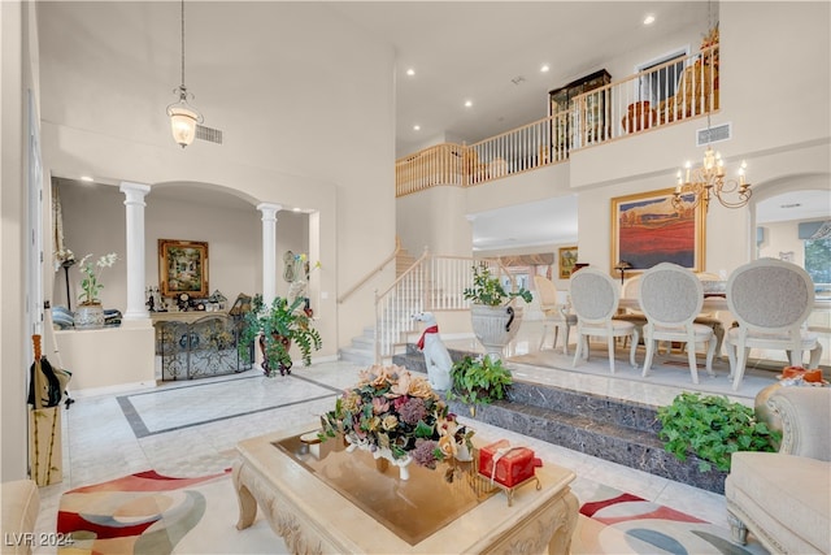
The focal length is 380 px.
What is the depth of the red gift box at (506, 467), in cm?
147.8
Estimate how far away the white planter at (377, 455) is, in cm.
156.6
